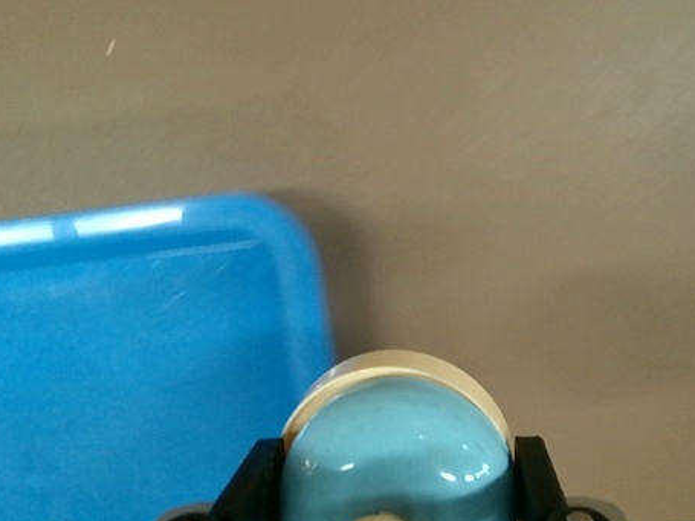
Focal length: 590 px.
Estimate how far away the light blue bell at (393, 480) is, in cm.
14.0
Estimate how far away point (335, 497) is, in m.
0.131
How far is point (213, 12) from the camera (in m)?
0.268
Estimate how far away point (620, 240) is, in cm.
27.9
